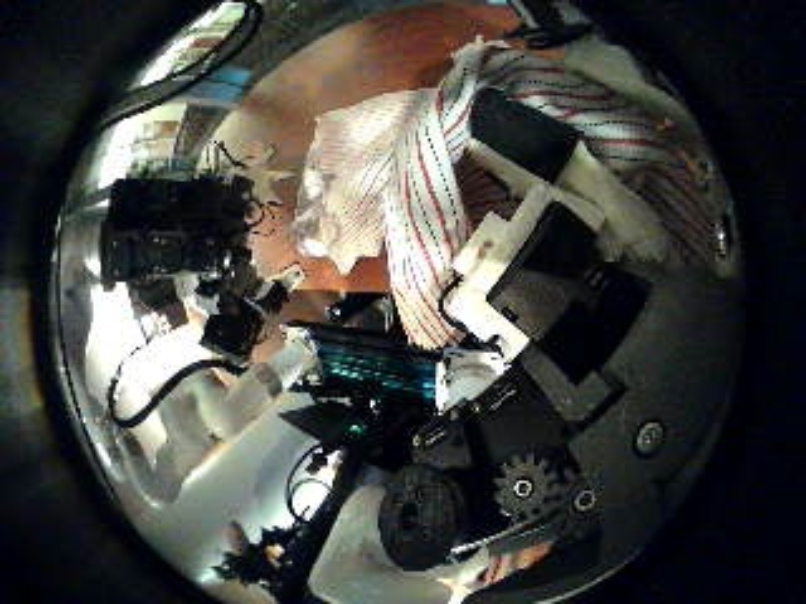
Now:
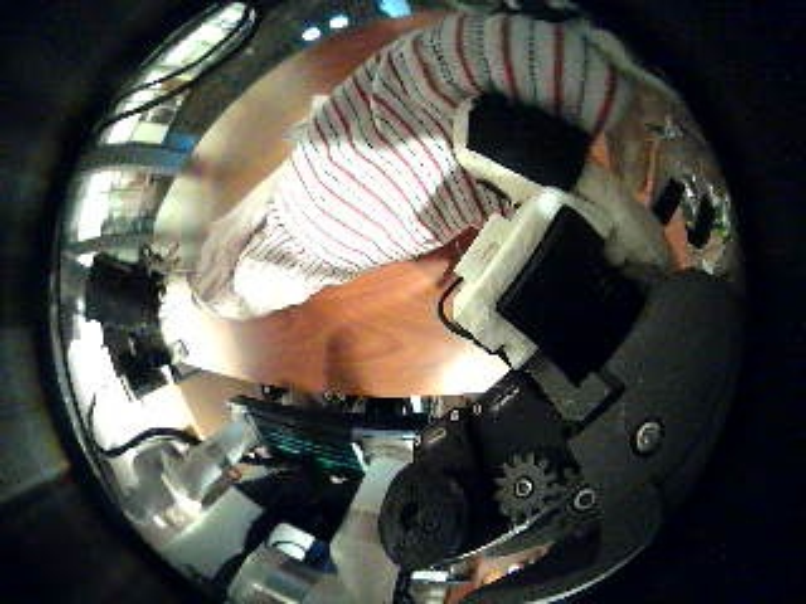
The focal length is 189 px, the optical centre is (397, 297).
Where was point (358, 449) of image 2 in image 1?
[442, 368]
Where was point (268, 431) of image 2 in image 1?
[329, 355]
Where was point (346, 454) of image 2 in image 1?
[421, 377]
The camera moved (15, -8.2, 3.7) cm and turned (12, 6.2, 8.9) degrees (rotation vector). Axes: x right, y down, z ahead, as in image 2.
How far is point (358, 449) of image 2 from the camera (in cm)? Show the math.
Same point in image 1: (442, 368)
Lens distortion: too large to triangulate
Depth: about 28.8 cm
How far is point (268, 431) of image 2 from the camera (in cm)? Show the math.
Same point in image 1: (329, 355)
Lens distortion: too large to triangulate
Depth: about 37.2 cm
